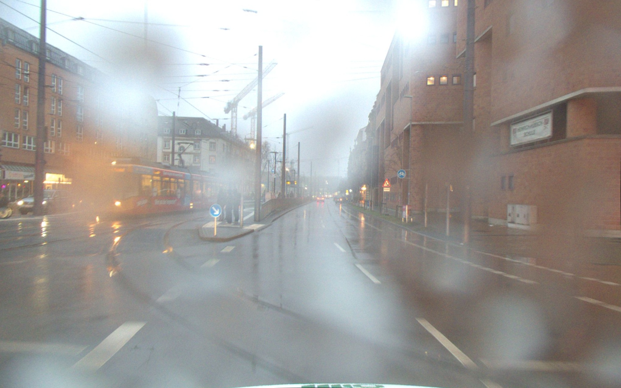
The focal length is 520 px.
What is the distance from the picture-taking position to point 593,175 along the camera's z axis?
2402cm

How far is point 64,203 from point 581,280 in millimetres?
30359

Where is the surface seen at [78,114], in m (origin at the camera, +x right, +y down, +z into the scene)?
(-34.07, -10.47, 74.88)

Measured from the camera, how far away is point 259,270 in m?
17.5

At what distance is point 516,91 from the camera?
3236 centimetres

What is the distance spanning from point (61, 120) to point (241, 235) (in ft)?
207

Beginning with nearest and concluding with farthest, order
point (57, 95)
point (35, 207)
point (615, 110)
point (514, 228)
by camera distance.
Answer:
point (615, 110) < point (514, 228) < point (35, 207) < point (57, 95)

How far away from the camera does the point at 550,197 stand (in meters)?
27.5

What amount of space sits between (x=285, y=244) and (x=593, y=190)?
15.3 meters

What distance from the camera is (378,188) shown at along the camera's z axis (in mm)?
49342

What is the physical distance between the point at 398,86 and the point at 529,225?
41721 millimetres

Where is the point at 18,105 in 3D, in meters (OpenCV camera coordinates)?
(-34.78, -9.57, 61.16)

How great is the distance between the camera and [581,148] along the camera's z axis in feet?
80.6

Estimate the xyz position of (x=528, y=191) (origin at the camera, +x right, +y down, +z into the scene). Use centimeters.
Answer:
(1230, 4, 3014)

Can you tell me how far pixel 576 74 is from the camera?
2517 cm

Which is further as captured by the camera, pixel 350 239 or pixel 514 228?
pixel 350 239

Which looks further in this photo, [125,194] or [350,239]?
[350,239]

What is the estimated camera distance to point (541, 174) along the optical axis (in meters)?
28.6

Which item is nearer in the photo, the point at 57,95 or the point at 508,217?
the point at 508,217

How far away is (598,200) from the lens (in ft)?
78.7

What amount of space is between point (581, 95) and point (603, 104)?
2.99 meters

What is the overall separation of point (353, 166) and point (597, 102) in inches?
1032

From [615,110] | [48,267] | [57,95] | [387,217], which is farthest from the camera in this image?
[57,95]
